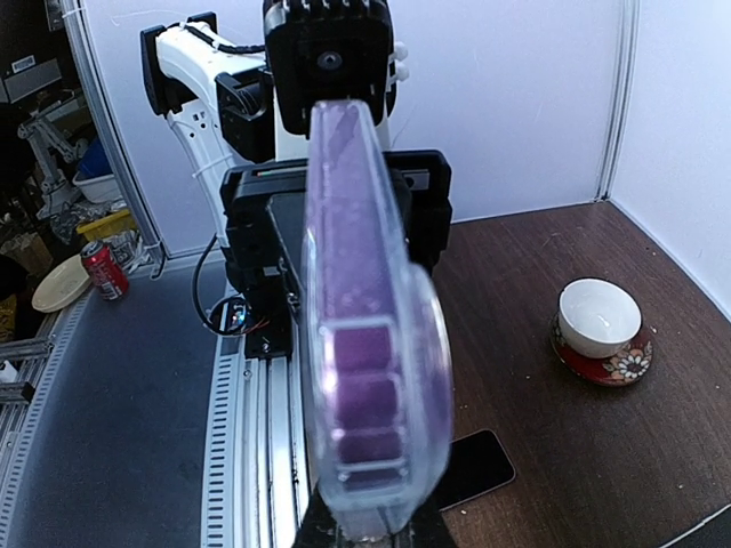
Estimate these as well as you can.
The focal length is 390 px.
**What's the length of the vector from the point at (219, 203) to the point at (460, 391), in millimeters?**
Estimated: 380 mm.

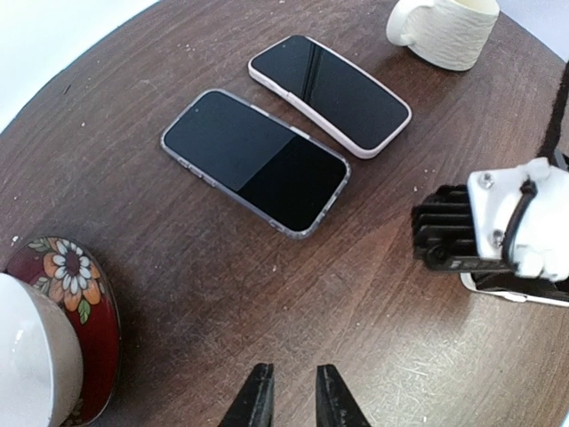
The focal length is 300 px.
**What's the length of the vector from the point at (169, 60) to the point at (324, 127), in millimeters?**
Estimated: 192 mm.

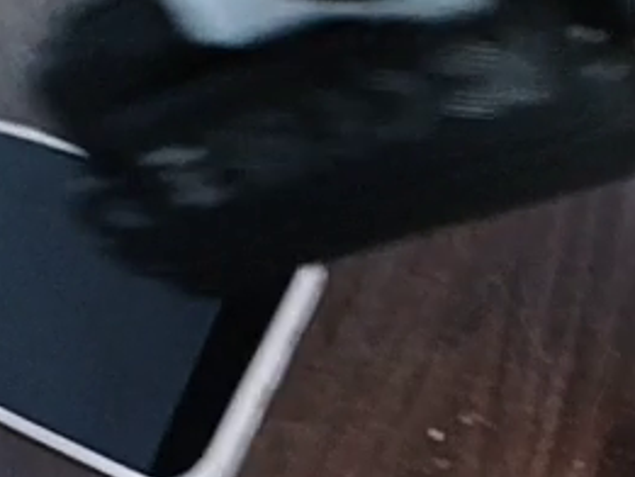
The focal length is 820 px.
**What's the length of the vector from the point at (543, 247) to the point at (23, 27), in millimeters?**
Estimated: 203 mm.

